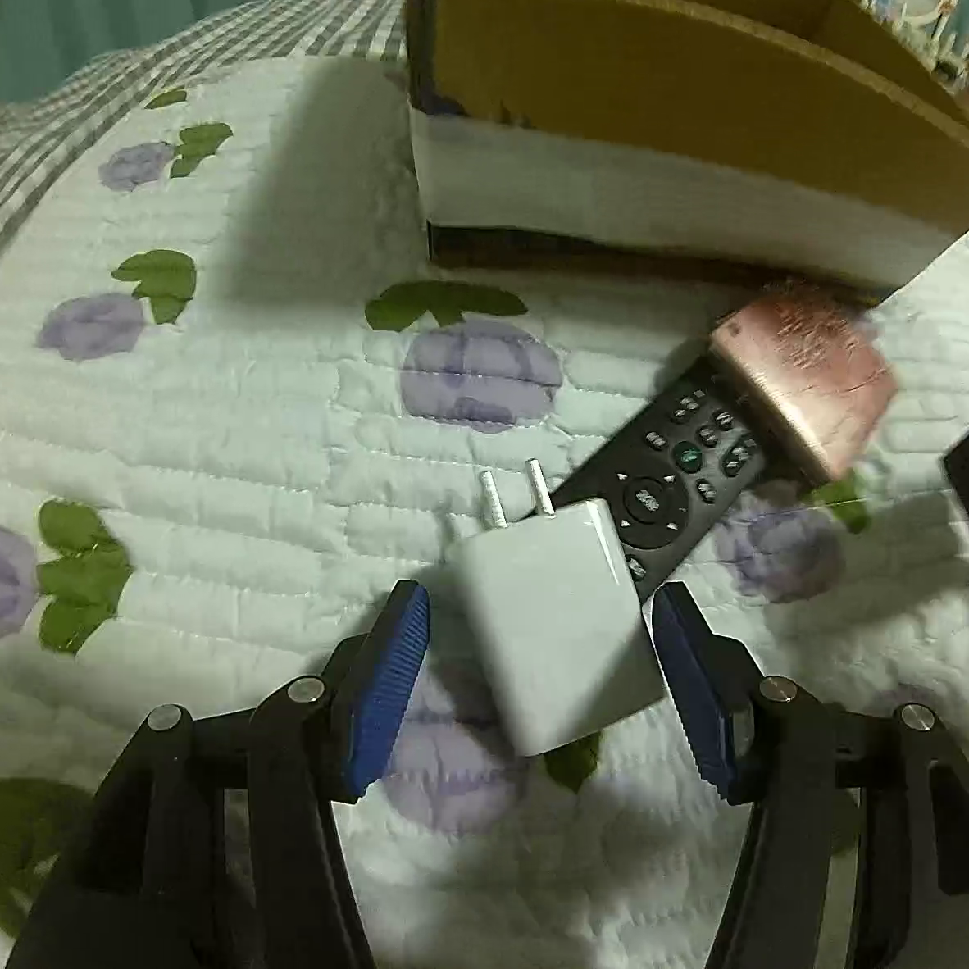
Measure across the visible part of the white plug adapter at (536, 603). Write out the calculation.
Actual size ≈ 3.9 cm
Opposite edges: (471, 627), (628, 570)
Apparent size = √((628 − 471)² + (627 − 570)²) = 167 px
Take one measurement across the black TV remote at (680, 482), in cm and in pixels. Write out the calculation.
Actual size ≈ 4.1 cm
Opposite edges: (626, 425), (716, 520)
Apparent size = √((716 − 626)² + (520 − 425)²) = 131 px
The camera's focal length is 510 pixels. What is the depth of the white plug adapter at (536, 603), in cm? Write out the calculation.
Distance from the camera = focal length × actual size ÷ apparent size = 510 × 3.9 ÷ 167 = 11.9 cm
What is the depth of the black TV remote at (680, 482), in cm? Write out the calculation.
Distance from the camera = focal length × actual size ÷ apparent size = 510 × 4.1 ÷ 131 = 16.0 cm
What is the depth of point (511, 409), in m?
0.153
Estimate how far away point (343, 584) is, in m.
0.119
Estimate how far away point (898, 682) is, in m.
0.126
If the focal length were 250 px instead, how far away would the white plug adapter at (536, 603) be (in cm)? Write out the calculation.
Distance from the camera = focal length × actual size ÷ apparent size = 250 × 3.9 ÷ 167 = 5.8 cm
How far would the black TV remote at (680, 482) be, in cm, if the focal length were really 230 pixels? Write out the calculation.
Distance from the camera = focal length × actual size ÷ apparent size = 230 × 4.1 ÷ 131 = 7.2 cm
